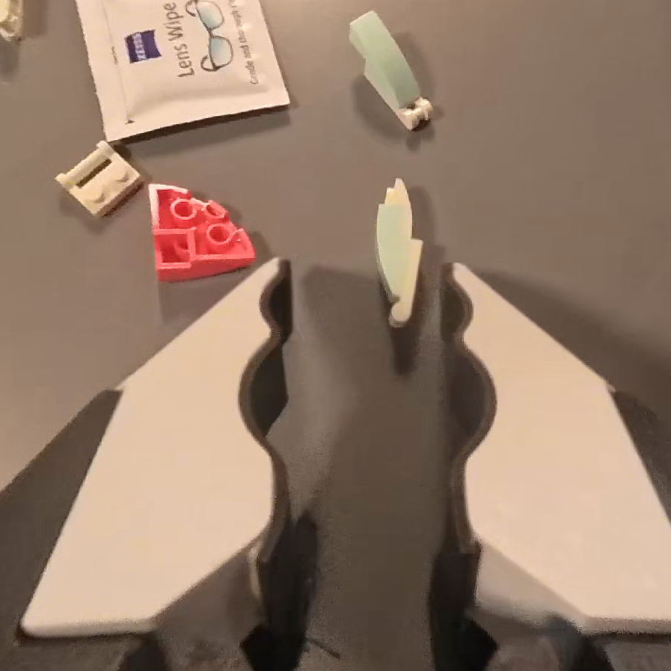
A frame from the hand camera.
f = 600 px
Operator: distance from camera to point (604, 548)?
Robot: Its depth is about 68 mm.
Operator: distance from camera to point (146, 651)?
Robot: Its depth is about 63 mm.
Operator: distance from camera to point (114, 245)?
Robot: Its depth is about 162 mm.
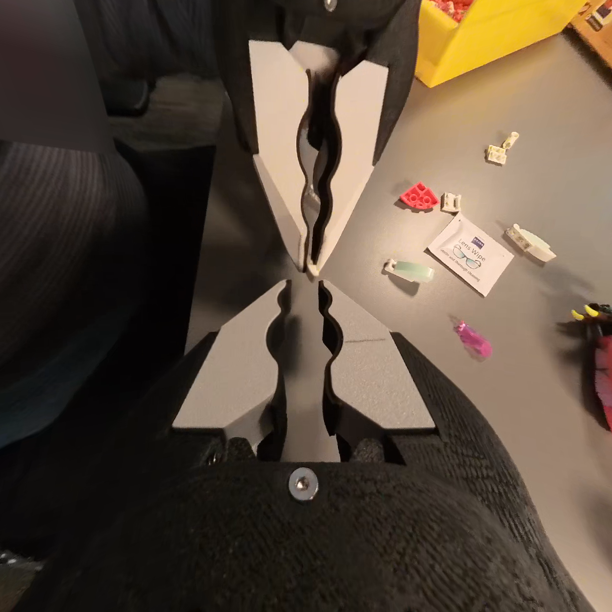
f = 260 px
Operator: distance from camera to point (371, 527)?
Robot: Its depth is about 45 mm.
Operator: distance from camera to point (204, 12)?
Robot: Its depth is about 172 mm.
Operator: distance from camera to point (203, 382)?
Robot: Its depth is about 76 mm.
